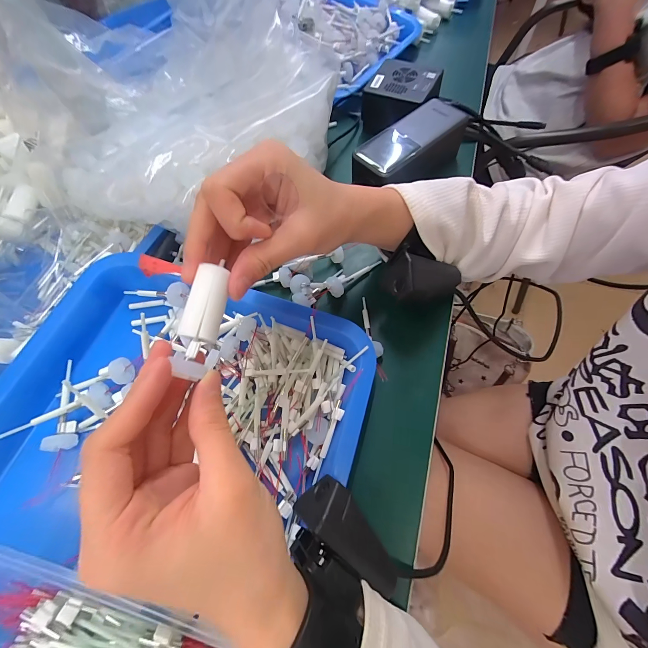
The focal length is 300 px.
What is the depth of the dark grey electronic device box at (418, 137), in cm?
33.3
